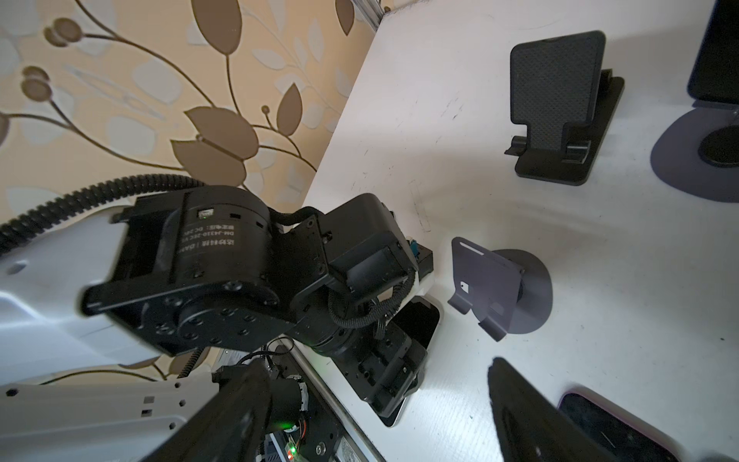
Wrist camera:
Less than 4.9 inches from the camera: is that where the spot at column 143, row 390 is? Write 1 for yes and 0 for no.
0
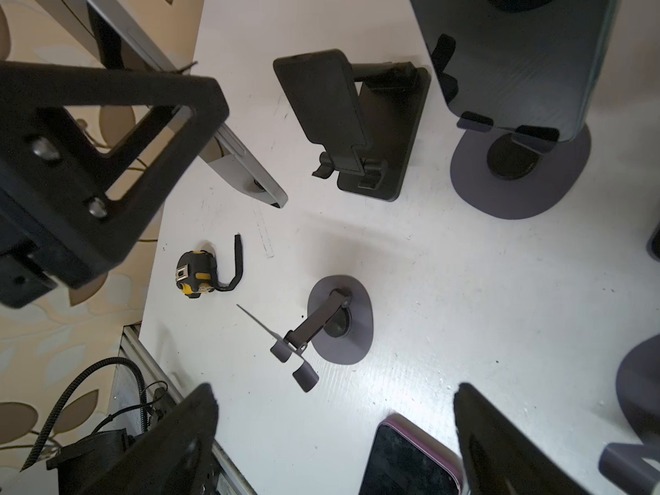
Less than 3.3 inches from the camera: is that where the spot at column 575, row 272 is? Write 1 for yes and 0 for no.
0
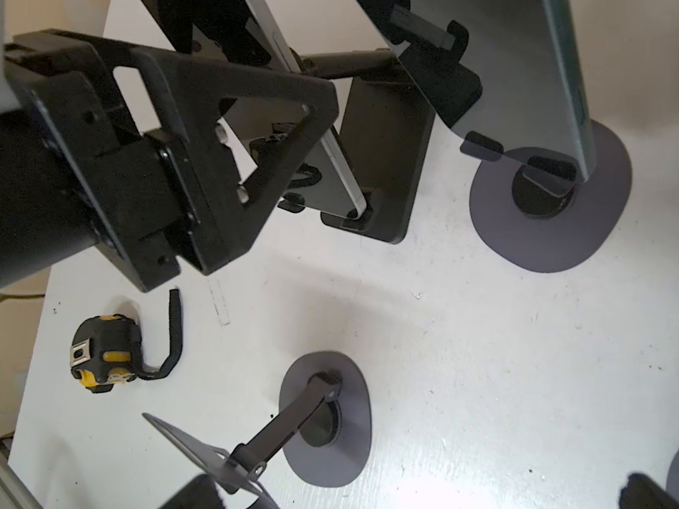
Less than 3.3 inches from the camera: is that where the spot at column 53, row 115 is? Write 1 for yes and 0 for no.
0
